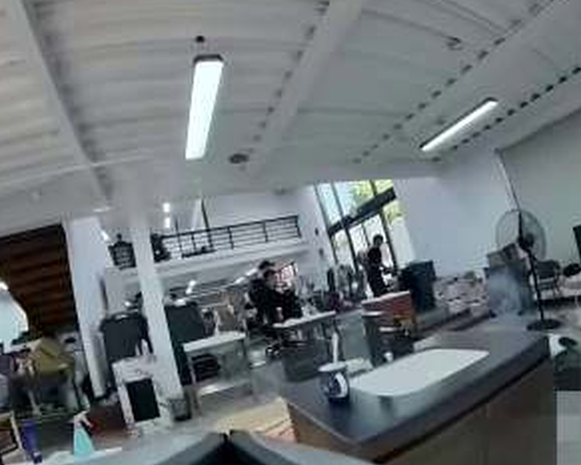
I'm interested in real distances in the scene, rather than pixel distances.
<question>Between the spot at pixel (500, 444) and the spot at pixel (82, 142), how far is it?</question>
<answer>Around 3.34m</answer>
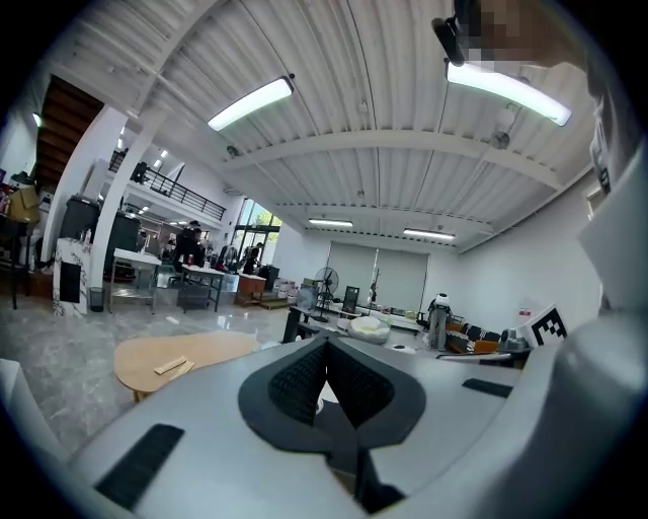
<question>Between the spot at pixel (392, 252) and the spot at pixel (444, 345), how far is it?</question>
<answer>Around 2.93m</answer>
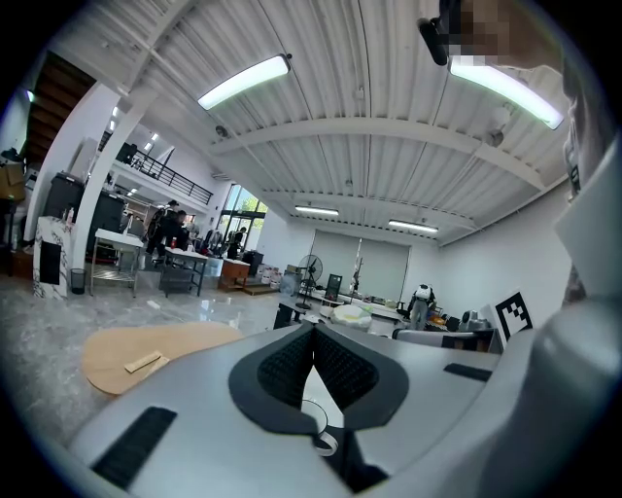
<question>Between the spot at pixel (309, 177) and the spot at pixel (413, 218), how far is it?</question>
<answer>Around 2.77m</answer>
